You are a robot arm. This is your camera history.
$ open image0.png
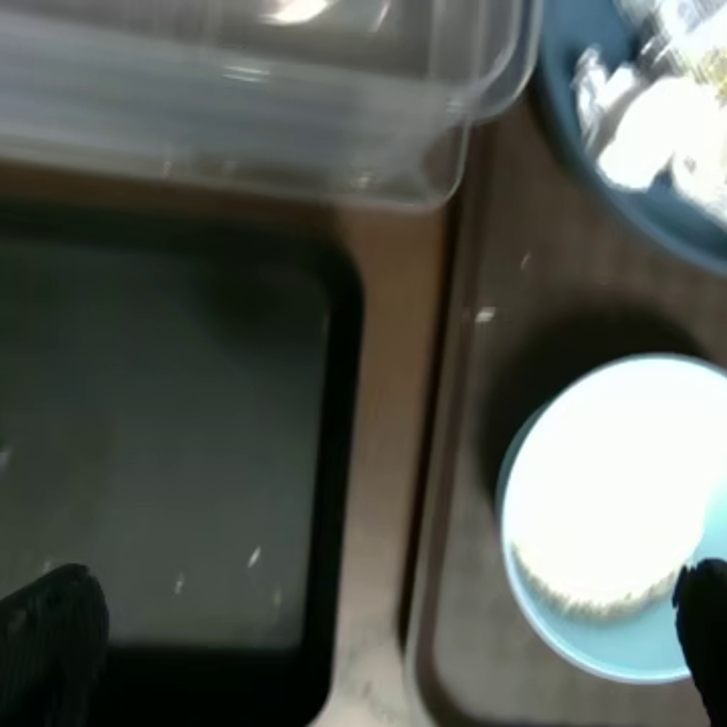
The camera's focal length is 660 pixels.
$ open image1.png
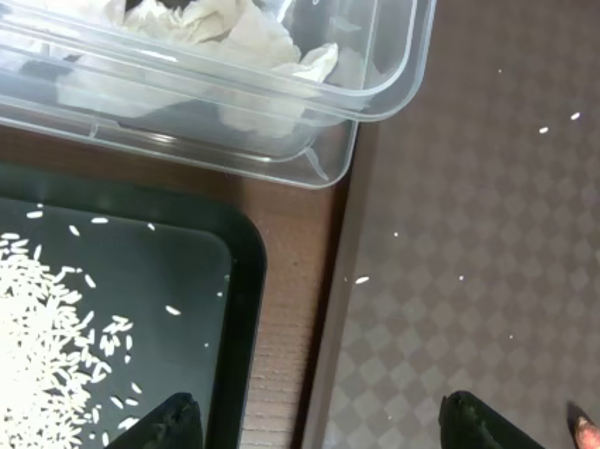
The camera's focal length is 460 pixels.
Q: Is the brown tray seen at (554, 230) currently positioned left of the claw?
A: no
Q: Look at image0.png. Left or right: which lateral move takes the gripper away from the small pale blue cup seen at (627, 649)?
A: left
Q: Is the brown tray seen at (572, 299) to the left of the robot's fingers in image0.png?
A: no
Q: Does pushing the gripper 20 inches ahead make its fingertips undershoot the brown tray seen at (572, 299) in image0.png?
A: no
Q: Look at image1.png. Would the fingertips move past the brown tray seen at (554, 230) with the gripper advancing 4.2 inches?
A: no
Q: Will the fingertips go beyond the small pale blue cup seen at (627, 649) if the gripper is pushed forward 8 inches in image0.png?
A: yes
